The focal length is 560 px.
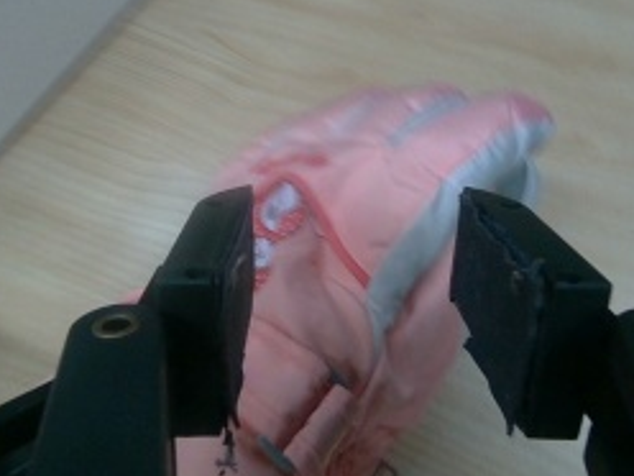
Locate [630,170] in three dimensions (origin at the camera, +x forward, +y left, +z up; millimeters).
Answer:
(274, -153, 33)

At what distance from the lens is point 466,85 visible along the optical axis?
305 mm

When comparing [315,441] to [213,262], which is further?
[315,441]

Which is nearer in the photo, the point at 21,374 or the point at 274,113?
the point at 21,374

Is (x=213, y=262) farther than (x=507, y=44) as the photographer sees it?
No

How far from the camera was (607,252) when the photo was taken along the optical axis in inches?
9.94

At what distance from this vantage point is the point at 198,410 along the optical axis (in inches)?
3.04

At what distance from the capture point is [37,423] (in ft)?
0.213

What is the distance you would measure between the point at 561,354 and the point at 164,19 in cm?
33.3

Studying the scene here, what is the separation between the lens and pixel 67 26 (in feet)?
0.979

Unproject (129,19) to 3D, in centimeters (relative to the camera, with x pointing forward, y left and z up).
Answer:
(34.1, 11.9, 13.9)

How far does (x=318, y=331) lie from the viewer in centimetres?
18.7

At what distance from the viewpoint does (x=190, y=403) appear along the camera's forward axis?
0.077 m

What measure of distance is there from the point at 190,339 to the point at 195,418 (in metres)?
0.012

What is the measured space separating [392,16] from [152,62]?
14.9 cm

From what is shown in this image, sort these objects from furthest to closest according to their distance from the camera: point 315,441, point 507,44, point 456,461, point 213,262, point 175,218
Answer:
point 507,44, point 175,218, point 456,461, point 315,441, point 213,262

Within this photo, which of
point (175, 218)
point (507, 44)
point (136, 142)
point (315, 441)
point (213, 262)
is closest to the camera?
point (213, 262)

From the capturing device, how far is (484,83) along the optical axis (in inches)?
12.04

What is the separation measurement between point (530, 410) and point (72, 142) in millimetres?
279

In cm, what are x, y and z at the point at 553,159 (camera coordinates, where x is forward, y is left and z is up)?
(27.9, -11.8, 3.9)

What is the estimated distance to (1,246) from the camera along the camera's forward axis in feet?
0.858

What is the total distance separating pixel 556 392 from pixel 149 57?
30.9 cm

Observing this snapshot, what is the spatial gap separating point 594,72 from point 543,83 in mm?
31
